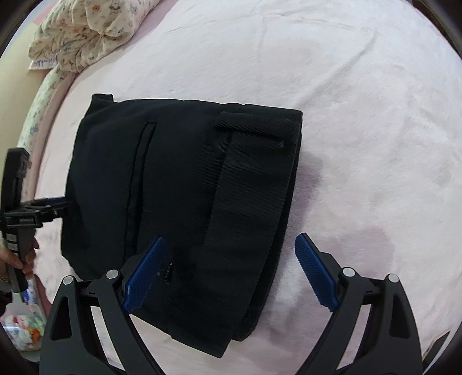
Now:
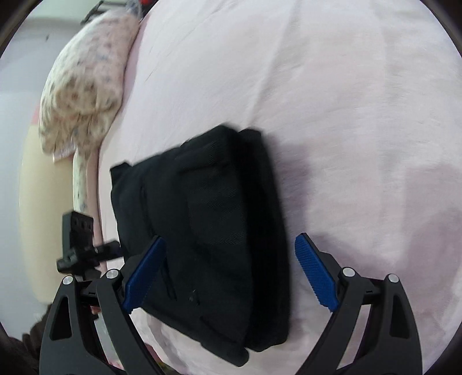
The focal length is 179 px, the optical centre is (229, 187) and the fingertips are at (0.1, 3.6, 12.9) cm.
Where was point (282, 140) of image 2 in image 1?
[305, 148]
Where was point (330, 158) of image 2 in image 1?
[337, 178]
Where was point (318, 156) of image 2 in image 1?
[329, 173]
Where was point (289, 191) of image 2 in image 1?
[296, 191]
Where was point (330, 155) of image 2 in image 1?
[338, 176]
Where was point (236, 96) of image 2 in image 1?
[275, 93]
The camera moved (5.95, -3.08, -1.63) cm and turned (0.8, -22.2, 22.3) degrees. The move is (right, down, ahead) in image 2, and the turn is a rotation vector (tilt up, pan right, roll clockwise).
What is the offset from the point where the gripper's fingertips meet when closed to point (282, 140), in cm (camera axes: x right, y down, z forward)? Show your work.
In image 1: (305, 148)
Lens distortion: small
Corrected for the turn = (305, 148) rotated by (-0.8, 22.2, -22.3) degrees = (377, 92)
Shift in x = 377 - 282 = 95 px
Pixels from centre = 377 - 229 = 148 px
Depth = (focal length * move right - pixels from centre * move ahead) / shift = (179 * 5.95 - 148 * (-1.63)) / 95 = (1065.05 - (-241.24)) / 95 = 1306.29 / 95 = 13.8 cm
Right of the camera: about 4.3 cm
Down from the camera: about -3.8 cm
From the fingertips = (right, down, depth) - fingertips = (4.3, -3.8, 13.8) - (0.1, 3.6, 12.9) = (4.2, -7.4, 0.9) cm
Between the fingers? no
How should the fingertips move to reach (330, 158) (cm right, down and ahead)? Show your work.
In image 1: (337, 178)
Lens distortion: too large to triangulate
Estimated depth: about 11.0 cm
Right of the camera: about 7.1 cm
Down from the camera: about -2.0 cm
From the fingertips = (right, down, depth) - fingertips = (7.1, -2.0, 11.0) - (0.1, 3.6, 12.9) = (7.0, -5.6, -1.9) cm
Between the fingers? no
